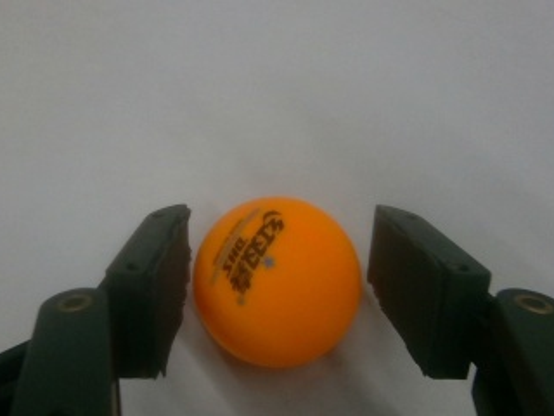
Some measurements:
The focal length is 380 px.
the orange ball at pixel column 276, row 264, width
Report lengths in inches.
Around 1.4 in
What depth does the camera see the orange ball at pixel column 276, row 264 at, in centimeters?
Around 7.7 cm
